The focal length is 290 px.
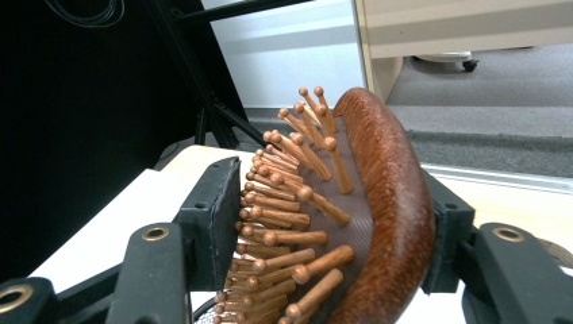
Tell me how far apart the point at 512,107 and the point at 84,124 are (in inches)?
70.93

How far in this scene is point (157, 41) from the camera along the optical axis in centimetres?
132.3

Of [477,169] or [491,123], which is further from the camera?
[491,123]

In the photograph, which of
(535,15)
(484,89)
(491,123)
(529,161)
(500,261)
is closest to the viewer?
(500,261)

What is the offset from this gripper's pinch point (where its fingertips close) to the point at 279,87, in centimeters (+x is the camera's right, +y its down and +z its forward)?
(-4.4, -40.9, 147.2)

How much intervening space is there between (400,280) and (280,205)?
42mm

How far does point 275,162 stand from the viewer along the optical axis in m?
0.105

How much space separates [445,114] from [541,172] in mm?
462

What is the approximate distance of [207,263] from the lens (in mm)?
77

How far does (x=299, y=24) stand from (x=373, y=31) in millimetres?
320

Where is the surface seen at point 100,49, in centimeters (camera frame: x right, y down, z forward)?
(-75.0, -45.7, 118.2)

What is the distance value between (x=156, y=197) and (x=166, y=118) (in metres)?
1.140

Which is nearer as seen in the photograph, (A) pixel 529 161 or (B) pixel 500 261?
(B) pixel 500 261

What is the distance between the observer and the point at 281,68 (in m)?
1.485

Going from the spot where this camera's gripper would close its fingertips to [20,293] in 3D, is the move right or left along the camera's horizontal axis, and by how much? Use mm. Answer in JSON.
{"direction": "left", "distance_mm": 60}

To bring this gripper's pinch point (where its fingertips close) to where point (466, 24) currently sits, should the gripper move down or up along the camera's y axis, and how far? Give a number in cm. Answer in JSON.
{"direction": "up", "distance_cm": 49.4}

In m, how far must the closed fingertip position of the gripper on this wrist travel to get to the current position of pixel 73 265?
0.425

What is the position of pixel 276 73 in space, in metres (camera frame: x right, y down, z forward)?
(-0.048, -0.459, 1.527)

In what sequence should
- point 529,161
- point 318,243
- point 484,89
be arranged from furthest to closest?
point 484,89
point 529,161
point 318,243

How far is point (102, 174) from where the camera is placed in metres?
1.285

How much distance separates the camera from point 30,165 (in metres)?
1.056

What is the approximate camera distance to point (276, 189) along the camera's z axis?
0.096 metres

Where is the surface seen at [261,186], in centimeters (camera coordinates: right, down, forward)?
(-0.8, 0.9, 10.0)

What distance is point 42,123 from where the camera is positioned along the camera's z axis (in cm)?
106.9

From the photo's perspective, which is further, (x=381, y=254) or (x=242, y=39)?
(x=242, y=39)

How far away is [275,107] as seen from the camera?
5.592ft

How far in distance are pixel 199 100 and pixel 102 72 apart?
415 millimetres
